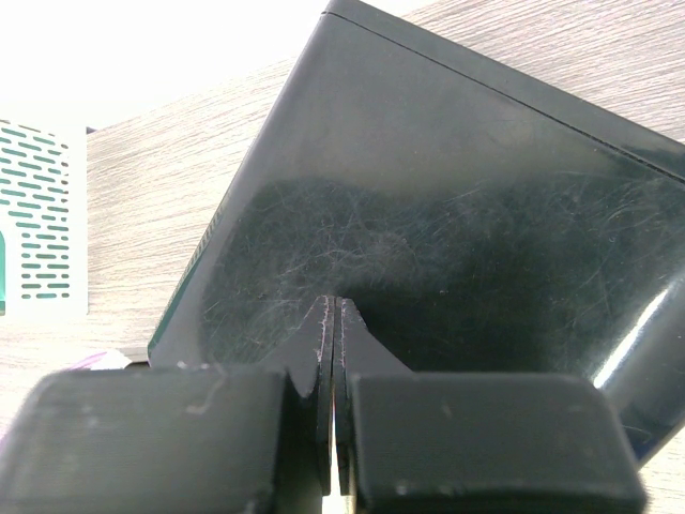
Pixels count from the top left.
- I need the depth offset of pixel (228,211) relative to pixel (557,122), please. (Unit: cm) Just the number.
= 5.0
